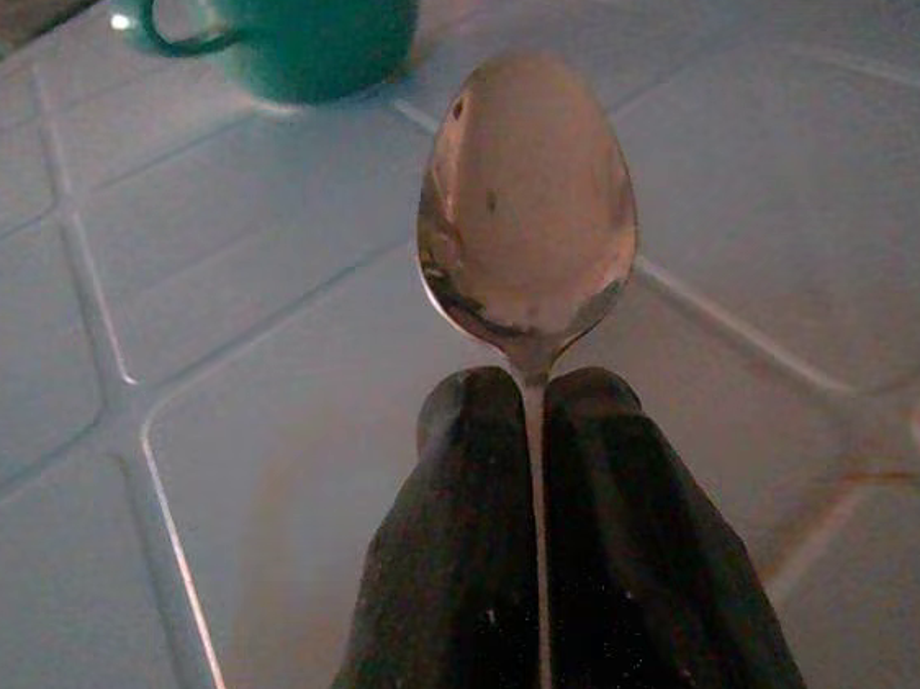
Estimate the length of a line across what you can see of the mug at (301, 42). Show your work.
True size ≈ 8.7 cm
Edges: (130, 42), (411, 42)
Size in pixels = 411 - 130 = 281 px
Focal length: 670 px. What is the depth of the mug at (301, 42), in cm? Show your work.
Distance = focal length * true size / size in pixels = 670 * 8.7 / 281 = 20.7 cm
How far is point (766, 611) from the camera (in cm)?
6.2
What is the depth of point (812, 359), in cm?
12.1
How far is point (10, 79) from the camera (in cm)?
31.7
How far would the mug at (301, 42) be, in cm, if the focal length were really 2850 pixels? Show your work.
Distance = focal length * true size / size in pixels = 2850 * 8.7 / 281 = 88.2 cm
